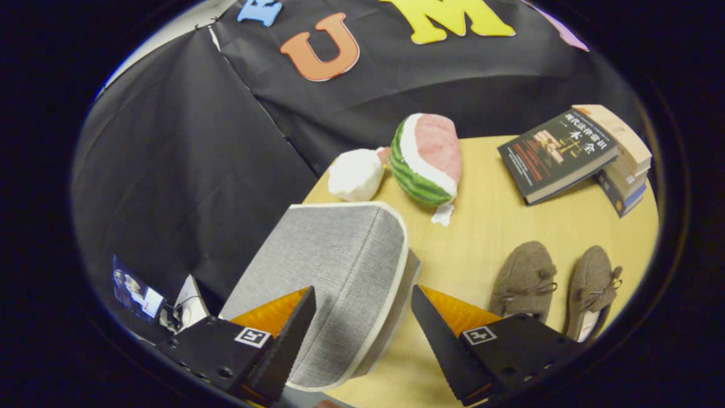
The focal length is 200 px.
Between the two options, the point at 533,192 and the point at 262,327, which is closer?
the point at 262,327

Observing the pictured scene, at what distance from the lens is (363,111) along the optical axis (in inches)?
26.81

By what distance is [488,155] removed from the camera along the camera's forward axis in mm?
429

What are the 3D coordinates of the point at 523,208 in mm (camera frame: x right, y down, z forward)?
(302, 11, 284)

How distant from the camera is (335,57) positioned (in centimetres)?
51.8

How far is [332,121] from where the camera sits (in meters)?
0.766

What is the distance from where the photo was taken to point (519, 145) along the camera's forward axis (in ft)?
1.025

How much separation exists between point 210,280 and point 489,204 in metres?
1.248

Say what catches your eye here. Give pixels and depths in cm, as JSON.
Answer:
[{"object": "storage box", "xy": [338, 283], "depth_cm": 15.8}, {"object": "plush watermelon slice", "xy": [428, 159], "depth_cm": 34.1}, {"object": "counter", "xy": [481, 221], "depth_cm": 31.6}]

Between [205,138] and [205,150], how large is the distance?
64 millimetres

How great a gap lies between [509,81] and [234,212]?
126.1 cm

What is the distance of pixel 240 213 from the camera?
2.827 feet

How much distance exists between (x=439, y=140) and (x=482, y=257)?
267 millimetres

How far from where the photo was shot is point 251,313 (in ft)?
0.291

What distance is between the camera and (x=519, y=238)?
0.829ft

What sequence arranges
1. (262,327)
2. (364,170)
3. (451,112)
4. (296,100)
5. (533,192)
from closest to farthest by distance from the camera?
(262,327), (533,192), (364,170), (451,112), (296,100)

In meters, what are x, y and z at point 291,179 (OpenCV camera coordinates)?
(-0.380, -0.149, 1.011)

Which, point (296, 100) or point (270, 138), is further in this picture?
point (270, 138)
